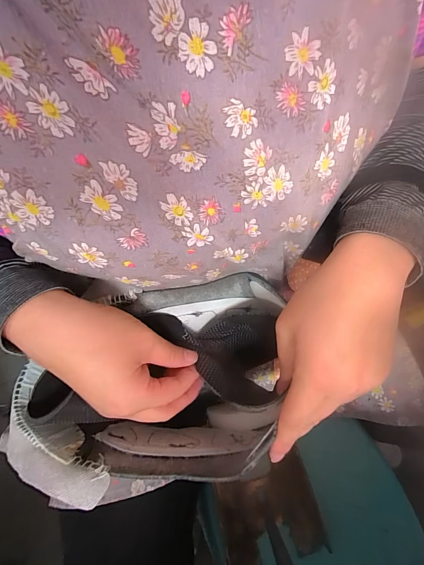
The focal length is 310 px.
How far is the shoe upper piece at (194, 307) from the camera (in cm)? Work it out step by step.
Opposite edges: (0, 449), (283, 300)
Real size ≈ 28.7 cm
Size in the image = √((283 − 0)² + (449 − 300)²) = 320 px
Depth = focal length × real size / size in the image = 310 × 28.7 / 320 = 27.8 cm
